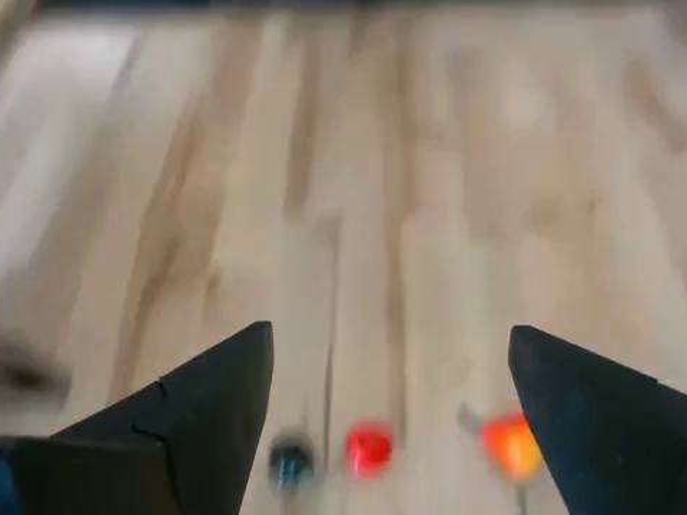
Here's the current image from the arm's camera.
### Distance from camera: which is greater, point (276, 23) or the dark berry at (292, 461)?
point (276, 23)

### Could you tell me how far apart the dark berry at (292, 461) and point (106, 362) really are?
138 millimetres

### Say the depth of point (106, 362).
288 millimetres

